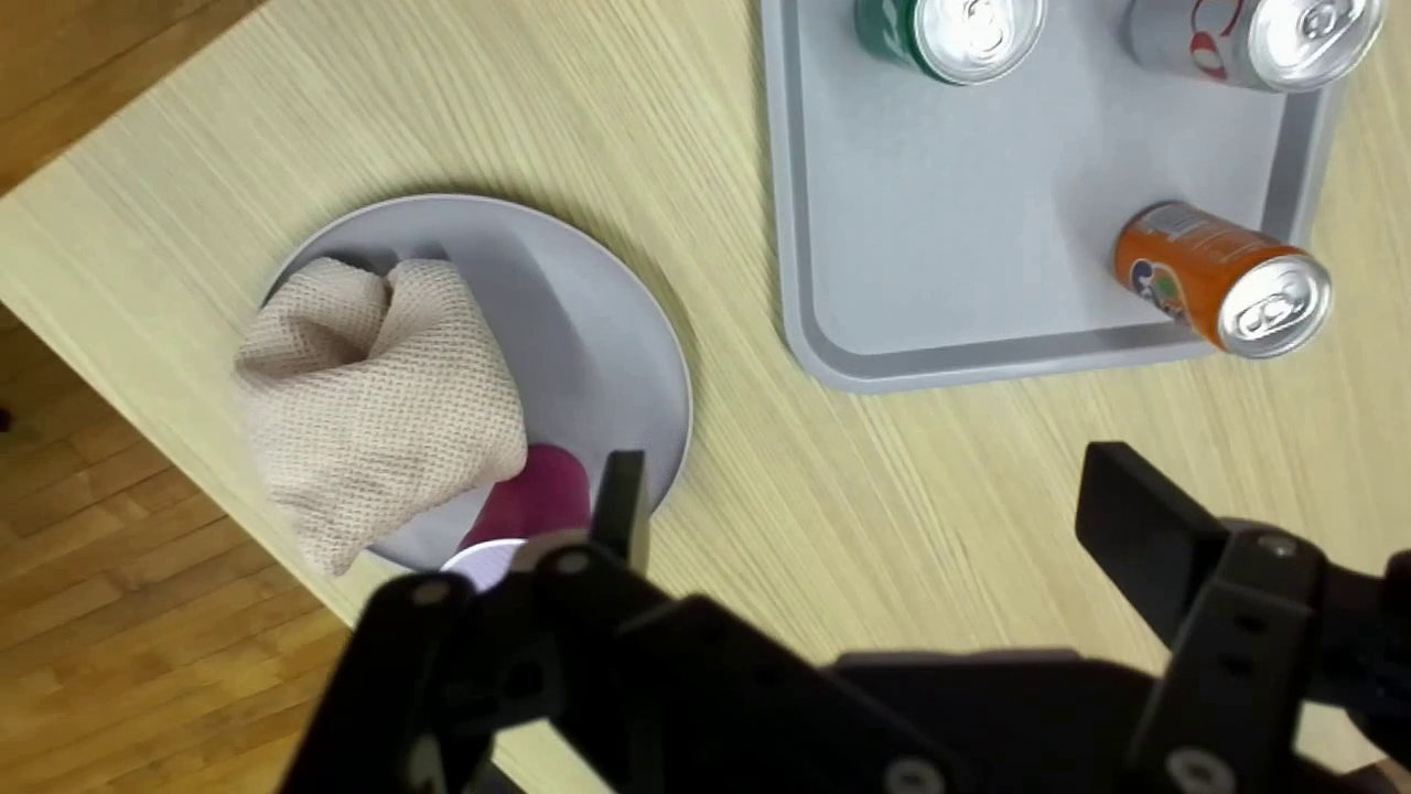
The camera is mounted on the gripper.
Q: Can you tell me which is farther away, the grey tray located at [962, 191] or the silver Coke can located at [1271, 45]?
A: The grey tray.
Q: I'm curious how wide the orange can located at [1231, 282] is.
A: 5.7 cm.
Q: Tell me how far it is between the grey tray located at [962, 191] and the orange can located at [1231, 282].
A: 14.3 cm.
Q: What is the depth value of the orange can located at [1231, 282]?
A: 38.1 cm.
